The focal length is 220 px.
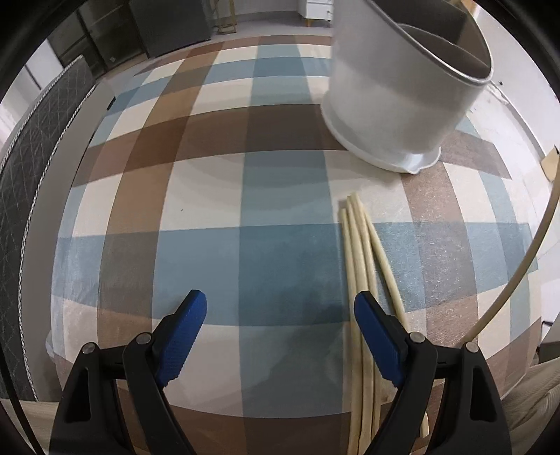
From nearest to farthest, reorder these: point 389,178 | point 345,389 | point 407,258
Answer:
point 345,389 → point 407,258 → point 389,178

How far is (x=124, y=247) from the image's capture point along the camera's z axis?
137 mm

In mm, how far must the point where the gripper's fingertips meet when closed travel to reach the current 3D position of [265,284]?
11

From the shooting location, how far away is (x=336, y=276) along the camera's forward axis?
0.13 meters

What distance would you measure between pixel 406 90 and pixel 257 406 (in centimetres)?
19.8

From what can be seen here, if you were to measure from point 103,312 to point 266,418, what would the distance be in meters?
0.14

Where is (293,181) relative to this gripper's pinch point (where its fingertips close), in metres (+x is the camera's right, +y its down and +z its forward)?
(0.010, -0.075, 0.018)

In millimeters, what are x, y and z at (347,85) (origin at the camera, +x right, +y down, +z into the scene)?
(42, -95, 105)

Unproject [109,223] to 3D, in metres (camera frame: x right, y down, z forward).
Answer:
(-0.148, -0.013, 0.144)

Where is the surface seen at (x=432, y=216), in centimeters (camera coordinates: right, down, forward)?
(12.0, -1.7, 13.8)

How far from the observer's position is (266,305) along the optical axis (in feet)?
0.40

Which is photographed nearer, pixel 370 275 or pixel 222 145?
pixel 370 275

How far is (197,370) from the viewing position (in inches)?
4.33

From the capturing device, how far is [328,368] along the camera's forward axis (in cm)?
10.9

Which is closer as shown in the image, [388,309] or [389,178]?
[388,309]

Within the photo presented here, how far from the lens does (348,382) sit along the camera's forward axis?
0.346ft

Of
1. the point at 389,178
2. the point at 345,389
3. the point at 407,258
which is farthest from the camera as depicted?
the point at 389,178

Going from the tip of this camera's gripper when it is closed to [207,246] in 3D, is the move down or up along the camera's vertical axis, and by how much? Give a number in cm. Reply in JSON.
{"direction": "up", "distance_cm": 3.0}

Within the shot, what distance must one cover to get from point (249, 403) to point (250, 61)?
0.35 m

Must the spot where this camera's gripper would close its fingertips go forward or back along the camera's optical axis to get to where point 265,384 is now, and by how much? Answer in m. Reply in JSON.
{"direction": "back", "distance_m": 0.023}

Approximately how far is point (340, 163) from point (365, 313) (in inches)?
4.33

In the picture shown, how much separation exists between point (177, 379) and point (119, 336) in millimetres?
57

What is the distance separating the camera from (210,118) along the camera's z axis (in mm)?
175

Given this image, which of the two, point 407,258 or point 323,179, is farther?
point 323,179

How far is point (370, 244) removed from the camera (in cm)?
13.1

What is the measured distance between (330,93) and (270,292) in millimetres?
147

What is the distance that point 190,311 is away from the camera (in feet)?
0.31
